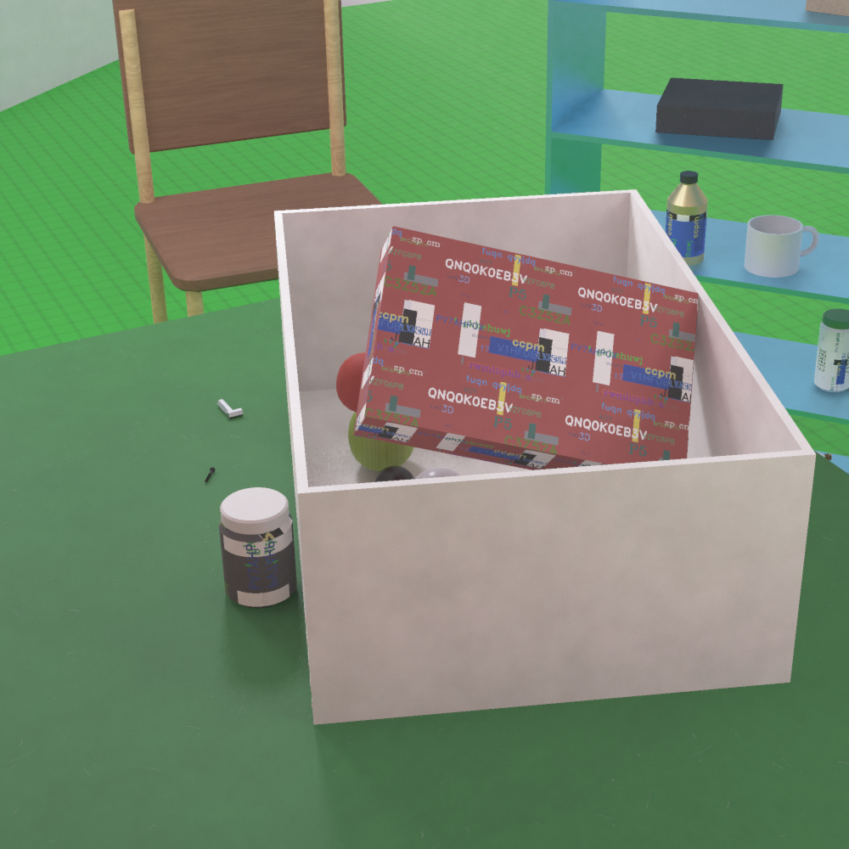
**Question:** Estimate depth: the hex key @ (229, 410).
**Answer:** About 1.75 metres.

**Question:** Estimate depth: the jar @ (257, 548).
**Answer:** About 1.39 metres.

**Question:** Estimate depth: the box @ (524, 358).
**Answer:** About 1.42 metres.

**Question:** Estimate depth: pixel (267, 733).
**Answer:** About 1.27 metres.

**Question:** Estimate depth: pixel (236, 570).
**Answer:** About 1.40 metres.

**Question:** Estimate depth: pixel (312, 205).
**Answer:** About 2.93 metres.

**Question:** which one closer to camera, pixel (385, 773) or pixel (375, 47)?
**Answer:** Pixel (385, 773).

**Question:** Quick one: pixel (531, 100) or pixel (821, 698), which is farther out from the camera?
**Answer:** Pixel (531, 100).

